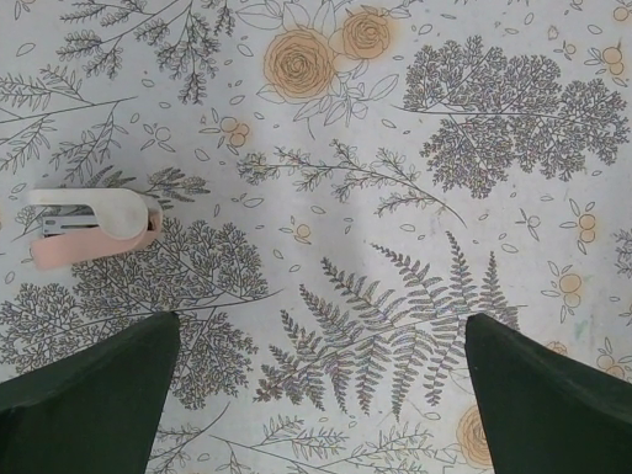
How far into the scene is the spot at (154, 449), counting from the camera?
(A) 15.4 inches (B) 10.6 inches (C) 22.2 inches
B
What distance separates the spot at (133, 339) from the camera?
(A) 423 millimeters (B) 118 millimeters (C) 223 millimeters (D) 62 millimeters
B
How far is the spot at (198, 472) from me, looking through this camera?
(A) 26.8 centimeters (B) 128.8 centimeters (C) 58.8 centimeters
A
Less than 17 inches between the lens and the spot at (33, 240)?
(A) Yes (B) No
A
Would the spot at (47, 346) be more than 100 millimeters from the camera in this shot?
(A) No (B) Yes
B
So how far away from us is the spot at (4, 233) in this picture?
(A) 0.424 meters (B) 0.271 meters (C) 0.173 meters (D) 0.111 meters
B
